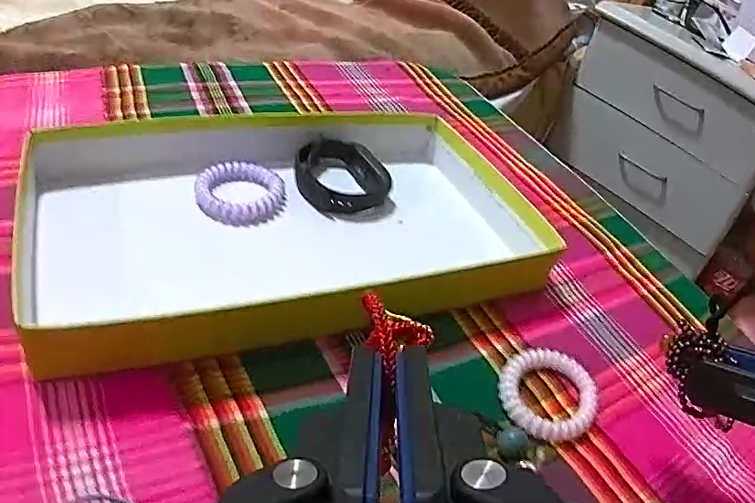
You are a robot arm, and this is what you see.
**Planning a pinch grasp on the black strap near (330, 152): how wide is it? A rough figure will do. Reply in plain English.**
roughly 2 in

**From the camera, how far is the yellow-rimmed white box? A rough figure will do. Reply in plain English.**
Looks like 10 in.

**How far back from the lens is the black strap near (330, 152)? A rough figure will do. Reply in plain English.**
15 in from the camera.

